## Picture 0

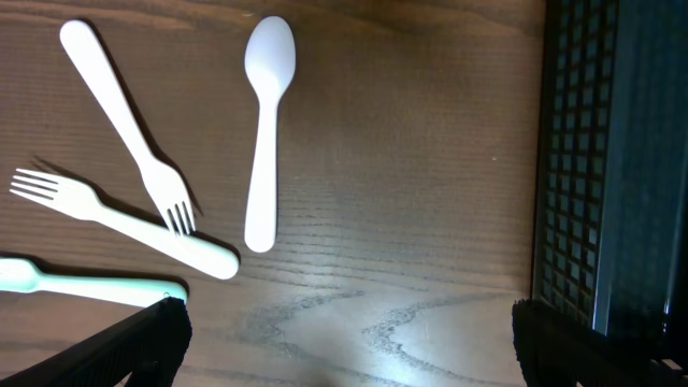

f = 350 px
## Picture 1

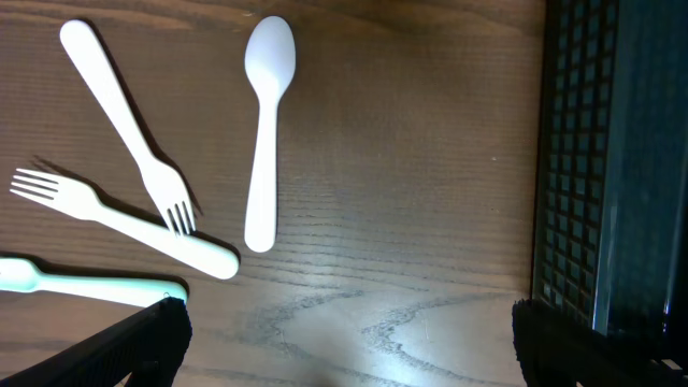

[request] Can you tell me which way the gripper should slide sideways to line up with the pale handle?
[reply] Left
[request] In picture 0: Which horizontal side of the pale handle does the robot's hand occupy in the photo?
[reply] Right
